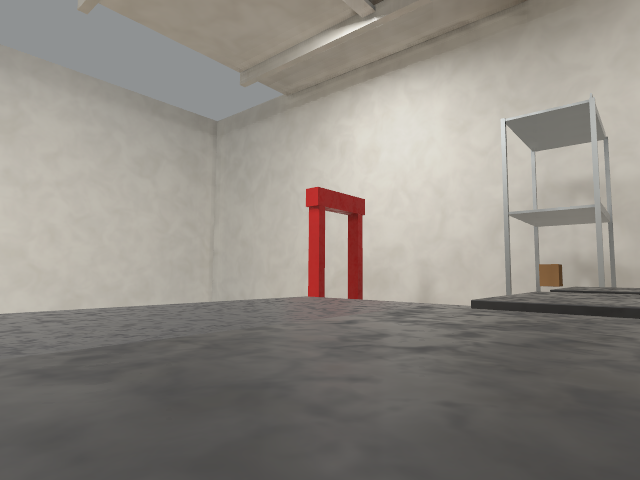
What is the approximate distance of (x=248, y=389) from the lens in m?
0.160

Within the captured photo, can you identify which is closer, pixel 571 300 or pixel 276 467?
pixel 276 467

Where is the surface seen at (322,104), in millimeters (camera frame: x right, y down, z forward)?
(39, -2121, 6192)

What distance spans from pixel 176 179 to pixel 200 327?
259.36 inches

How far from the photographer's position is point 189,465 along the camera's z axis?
96mm

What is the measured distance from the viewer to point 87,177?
6.099m

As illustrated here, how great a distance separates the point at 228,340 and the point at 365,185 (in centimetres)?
539.5

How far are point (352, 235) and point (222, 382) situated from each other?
371.1 cm

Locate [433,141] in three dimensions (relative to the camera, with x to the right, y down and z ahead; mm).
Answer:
(1418, -1231, 4944)

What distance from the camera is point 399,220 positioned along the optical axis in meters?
5.174

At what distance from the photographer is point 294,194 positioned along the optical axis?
644.9 cm

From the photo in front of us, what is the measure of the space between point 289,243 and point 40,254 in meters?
3.556

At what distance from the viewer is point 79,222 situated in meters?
5.982

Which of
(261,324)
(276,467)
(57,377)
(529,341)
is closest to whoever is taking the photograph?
(276,467)

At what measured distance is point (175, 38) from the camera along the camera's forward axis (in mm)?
5106

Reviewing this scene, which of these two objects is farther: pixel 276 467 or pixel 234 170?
pixel 234 170

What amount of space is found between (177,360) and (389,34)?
554.4 centimetres

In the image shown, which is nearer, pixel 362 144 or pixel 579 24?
pixel 579 24

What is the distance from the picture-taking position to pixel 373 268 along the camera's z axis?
537.9cm

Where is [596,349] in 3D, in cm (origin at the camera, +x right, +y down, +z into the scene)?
(17.7, 7.0, 25.3)

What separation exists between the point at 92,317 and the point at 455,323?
146.7 centimetres

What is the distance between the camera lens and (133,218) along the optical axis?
260.23 inches

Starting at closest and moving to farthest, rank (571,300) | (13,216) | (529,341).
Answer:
(529,341) < (571,300) < (13,216)
